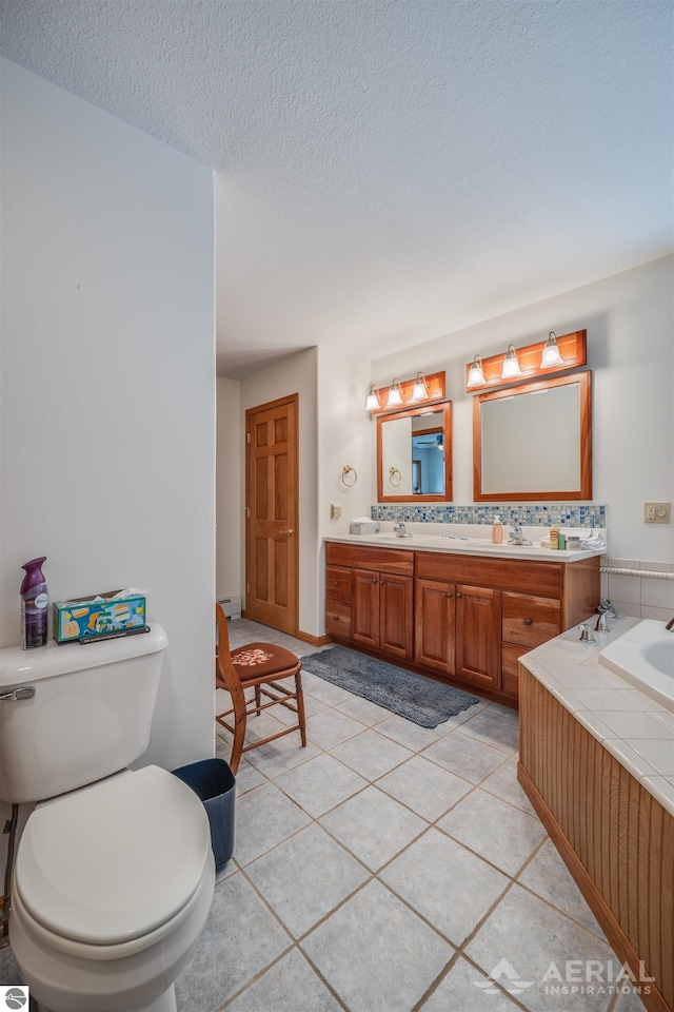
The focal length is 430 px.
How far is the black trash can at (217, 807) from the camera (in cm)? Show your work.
Endpoints: (180, 767), (225, 868)
Actual span ≈ 37.3 cm
Span in pixels = √((225 − 180)² + (868 − 767)²) = 111 px
Distance = focal length × actual span ÷ span in pixels = 430 × 37.3 ÷ 111 = 144.5 cm
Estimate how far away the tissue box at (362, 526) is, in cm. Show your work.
Endpoints: (349, 527), (379, 527)
Actual span ≈ 25.1 cm
Span in pixels = 379 − 349 = 30 px
Distance = focal length × actual span ÷ span in pixels = 430 × 25.1 ÷ 30 = 359.8 cm
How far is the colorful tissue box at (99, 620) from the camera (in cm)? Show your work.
Endpoints: (53, 623), (146, 609)
Actual span ≈ 27.9 cm
Span in pixels = √((146 − 53)² + (623 − 609)²) = 94 px
Distance = focal length × actual span ÷ span in pixels = 430 × 27.9 ÷ 94 = 127.6 cm
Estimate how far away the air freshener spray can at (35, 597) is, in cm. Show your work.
Endpoints: (32, 559), (36, 649)
Actual span ≈ 25.1 cm
Span in pixels = √((36 − 32)² + (649 − 559)²) = 90 px
Distance = focal length × actual span ÷ span in pixels = 430 × 25.1 ÷ 90 = 119.9 cm
